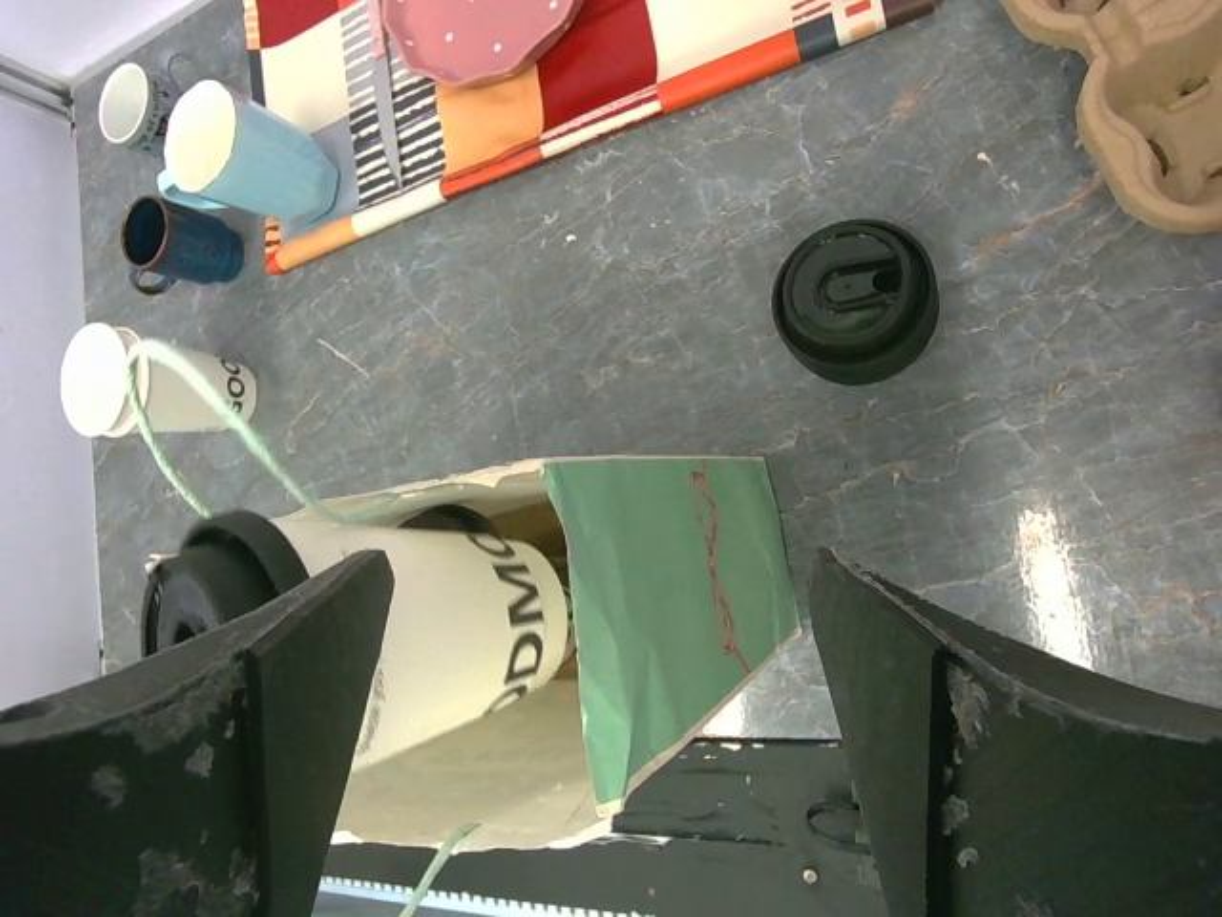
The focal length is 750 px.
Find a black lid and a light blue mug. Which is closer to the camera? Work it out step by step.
Black lid: pixel (854, 295), depth ≈ 41.0 cm
Light blue mug: pixel (235, 153), depth ≈ 53.8 cm
Comparison: 41.0 < 53.8
Closer to the camera: black lid
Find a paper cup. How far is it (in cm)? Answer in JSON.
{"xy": [478, 625], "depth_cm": 24.9}
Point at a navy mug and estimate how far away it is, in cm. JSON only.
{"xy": [172, 239], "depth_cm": 62.6}
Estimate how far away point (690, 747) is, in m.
0.48
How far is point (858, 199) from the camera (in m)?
0.45
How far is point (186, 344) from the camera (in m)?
0.73
